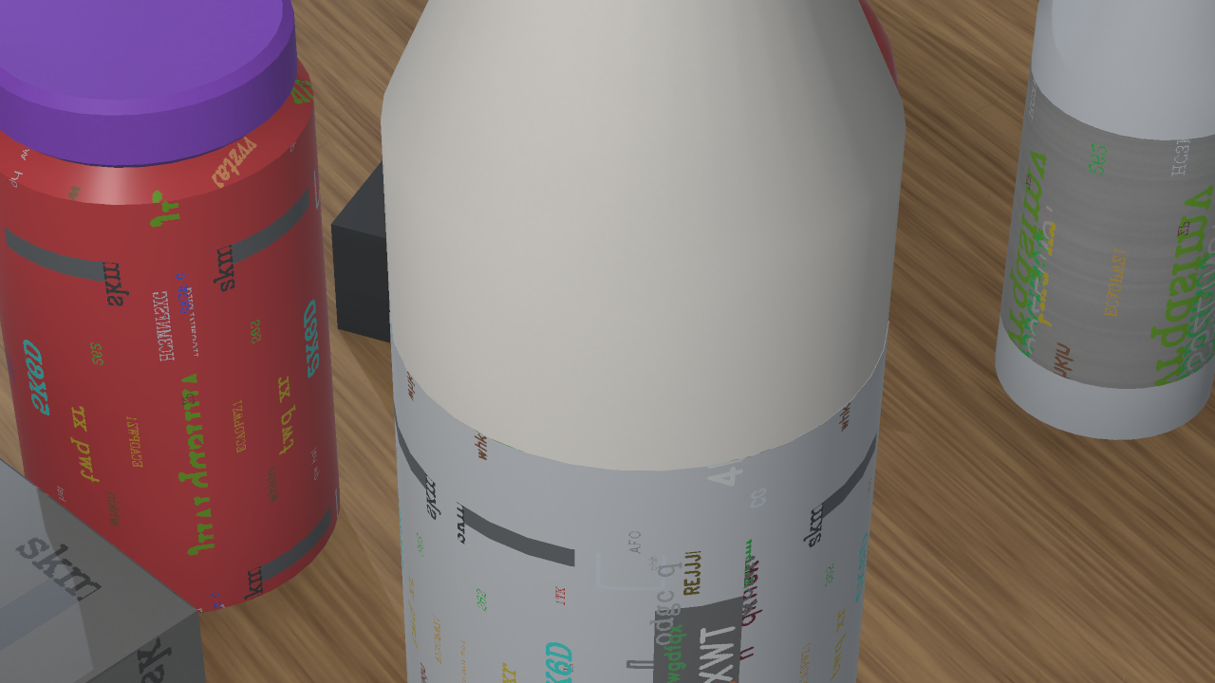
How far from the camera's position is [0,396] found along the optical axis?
655 millimetres

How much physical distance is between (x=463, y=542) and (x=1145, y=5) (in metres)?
0.220

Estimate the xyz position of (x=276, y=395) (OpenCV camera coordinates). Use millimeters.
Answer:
(-65, 11, 570)

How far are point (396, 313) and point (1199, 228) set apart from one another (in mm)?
242

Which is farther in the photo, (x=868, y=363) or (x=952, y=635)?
(x=952, y=635)

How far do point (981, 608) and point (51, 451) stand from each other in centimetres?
19.4

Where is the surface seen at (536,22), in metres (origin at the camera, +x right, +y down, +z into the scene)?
(-0.009, -0.043, 0.385)

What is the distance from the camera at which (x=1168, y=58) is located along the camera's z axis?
585 millimetres

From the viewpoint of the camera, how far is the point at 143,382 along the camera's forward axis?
554 mm

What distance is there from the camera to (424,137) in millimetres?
402

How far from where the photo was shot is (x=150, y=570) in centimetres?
58.5

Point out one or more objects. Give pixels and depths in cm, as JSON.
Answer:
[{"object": "jar", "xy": [169, 284], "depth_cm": 54.0}]

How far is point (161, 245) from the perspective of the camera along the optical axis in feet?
1.751

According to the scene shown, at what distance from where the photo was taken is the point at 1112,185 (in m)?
0.605

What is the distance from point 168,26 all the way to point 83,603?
110 millimetres

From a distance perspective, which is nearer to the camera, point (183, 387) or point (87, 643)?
point (87, 643)

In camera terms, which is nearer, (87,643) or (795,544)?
(795,544)

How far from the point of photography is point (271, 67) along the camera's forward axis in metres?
0.531
